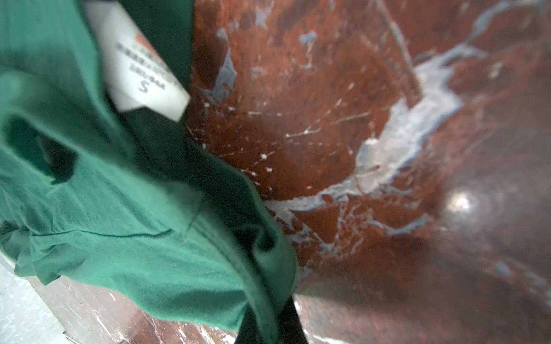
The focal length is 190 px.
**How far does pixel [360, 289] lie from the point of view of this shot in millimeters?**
80 millimetres

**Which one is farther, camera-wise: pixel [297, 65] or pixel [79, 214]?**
pixel [79, 214]

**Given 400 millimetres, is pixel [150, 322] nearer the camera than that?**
yes

